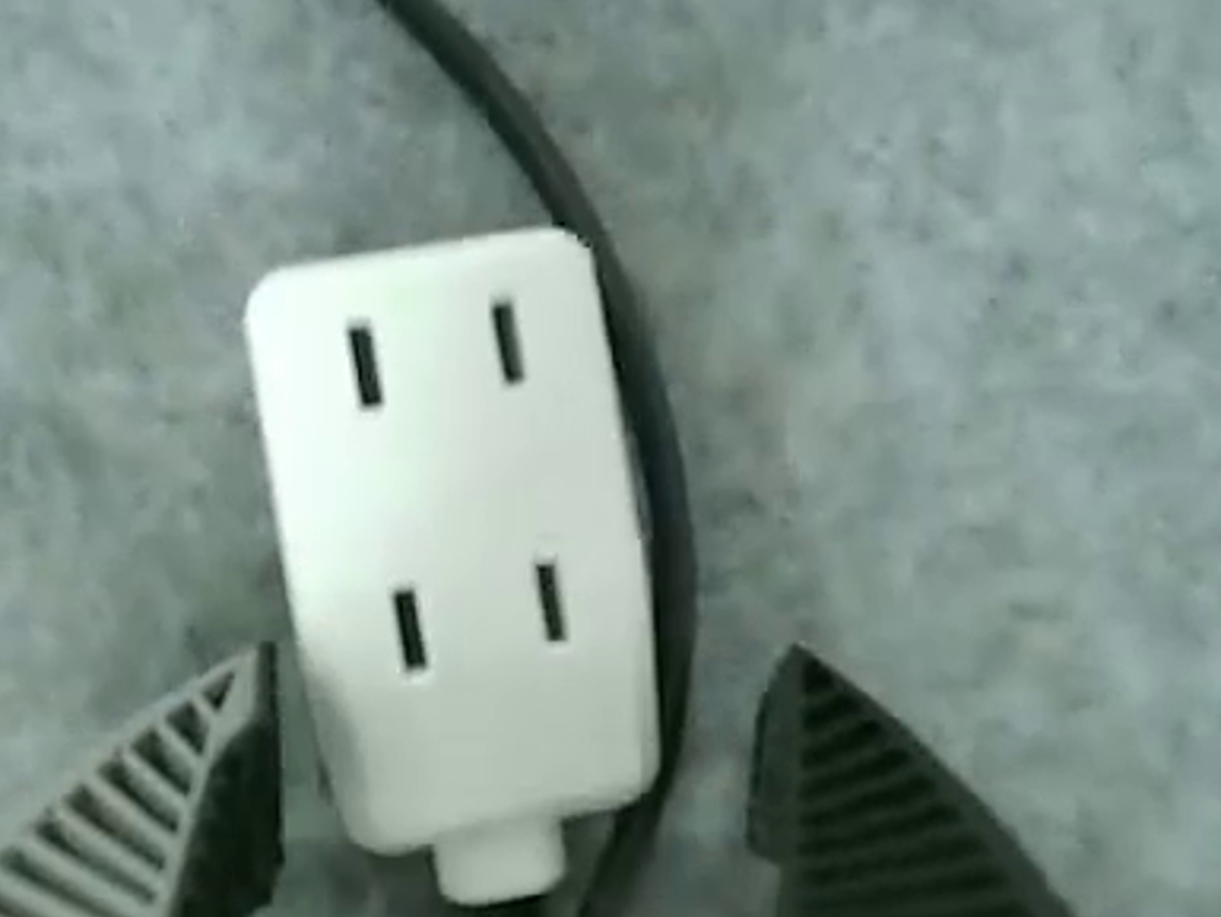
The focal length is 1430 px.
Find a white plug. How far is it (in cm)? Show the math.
Pixel: (432, 382)
Edges: (414, 250), (517, 895)
Span in the image = √((517 − 414)² + (895 − 250)²) = 653 px
True span ≈ 5.6 cm
Distance = focal length × true span / span in the image = 1430 × 5.6 / 653 = 12.3 cm
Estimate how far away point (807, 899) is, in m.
0.09
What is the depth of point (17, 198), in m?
0.14
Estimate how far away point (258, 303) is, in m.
0.12
